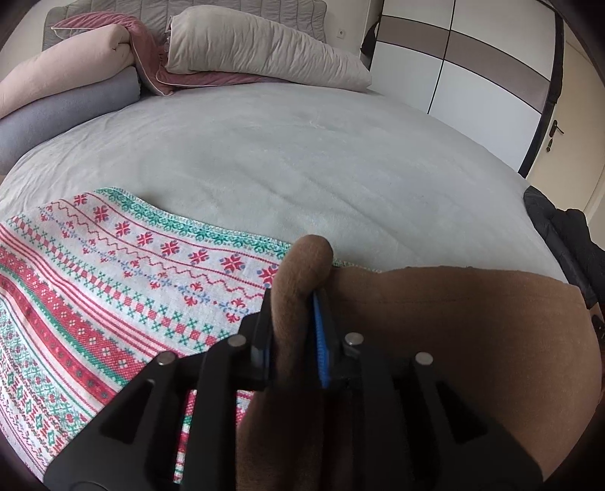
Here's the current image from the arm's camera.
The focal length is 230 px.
whether the pale pillow near (265, 49) is farther from the viewer than the grey bed near (303, 151)
(yes/no)
yes

Give me the depth of the point at (437, 277). Answer in mm.
153mm

What's the depth to the point at (409, 278) in mm?
151mm

Which of the point at (300, 72) and the point at (432, 102) is the camera farther from?
the point at (432, 102)

